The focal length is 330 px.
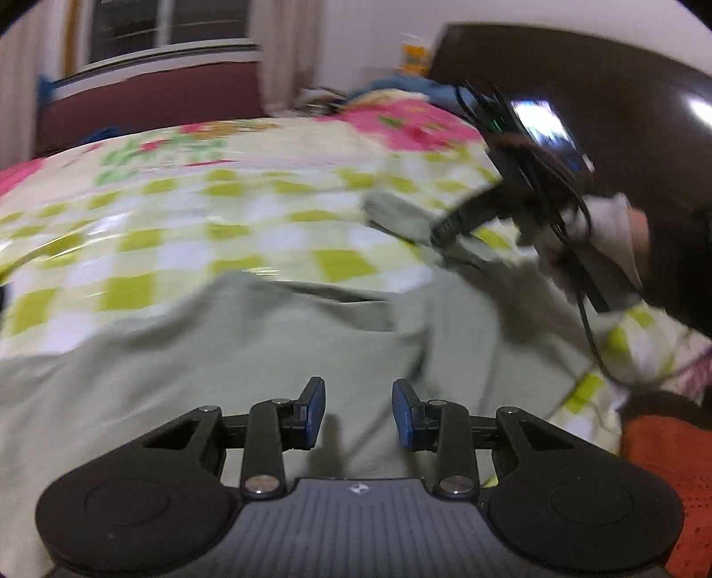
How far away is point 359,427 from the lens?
17.5 centimetres

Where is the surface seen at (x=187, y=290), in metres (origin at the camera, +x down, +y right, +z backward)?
(-0.015, -0.146, -0.253)

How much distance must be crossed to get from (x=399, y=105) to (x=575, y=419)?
1.06 m

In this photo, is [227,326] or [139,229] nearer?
[227,326]

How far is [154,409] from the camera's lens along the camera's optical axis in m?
0.16

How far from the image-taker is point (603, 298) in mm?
210

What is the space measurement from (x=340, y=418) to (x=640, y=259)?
0.23m

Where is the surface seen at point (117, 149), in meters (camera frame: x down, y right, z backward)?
(-0.456, -0.700, -0.680)

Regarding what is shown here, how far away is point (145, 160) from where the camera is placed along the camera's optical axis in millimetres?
572

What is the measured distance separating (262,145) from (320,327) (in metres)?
0.64

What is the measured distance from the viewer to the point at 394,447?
0.17m

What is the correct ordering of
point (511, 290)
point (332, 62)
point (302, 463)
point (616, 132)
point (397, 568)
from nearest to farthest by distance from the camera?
point (397, 568) < point (302, 463) < point (511, 290) < point (616, 132) < point (332, 62)

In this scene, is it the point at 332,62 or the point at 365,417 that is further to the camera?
the point at 332,62

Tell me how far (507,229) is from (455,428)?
44.5 cm

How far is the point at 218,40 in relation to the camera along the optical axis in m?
1.46

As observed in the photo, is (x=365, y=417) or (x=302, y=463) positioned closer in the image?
(x=302, y=463)

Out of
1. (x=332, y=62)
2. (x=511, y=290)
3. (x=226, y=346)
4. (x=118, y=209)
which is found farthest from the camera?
(x=332, y=62)

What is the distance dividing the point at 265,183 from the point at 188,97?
170.9cm

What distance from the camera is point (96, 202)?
393mm

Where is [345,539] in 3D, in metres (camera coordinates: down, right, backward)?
(0.039, -0.003, -0.046)

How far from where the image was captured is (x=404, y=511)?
5.3cm

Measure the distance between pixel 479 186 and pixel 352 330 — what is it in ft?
1.65

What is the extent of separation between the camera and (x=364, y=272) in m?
0.32
